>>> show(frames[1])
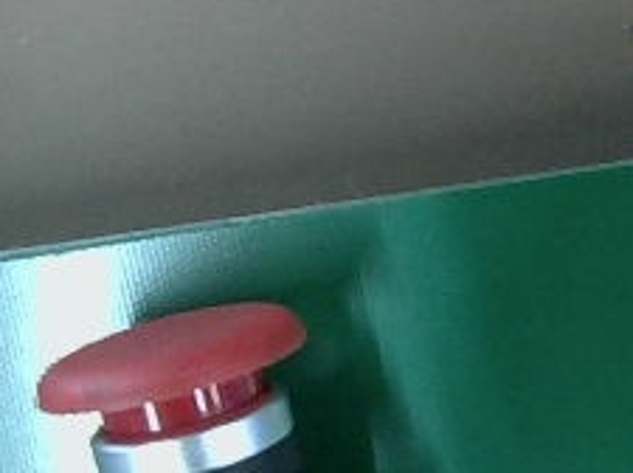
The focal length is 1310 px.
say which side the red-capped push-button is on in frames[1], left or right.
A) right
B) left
B) left
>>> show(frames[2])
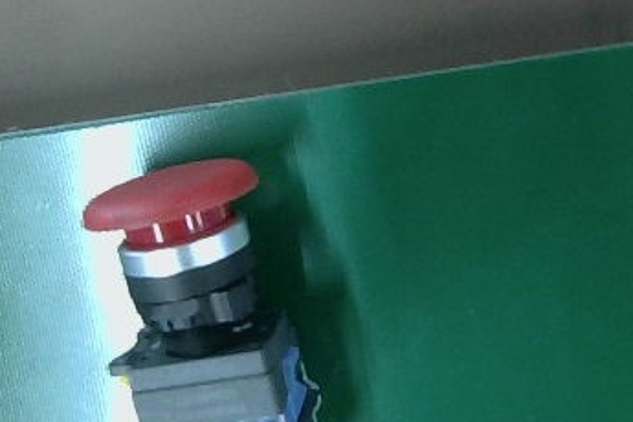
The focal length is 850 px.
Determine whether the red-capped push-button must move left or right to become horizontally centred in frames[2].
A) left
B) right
B) right
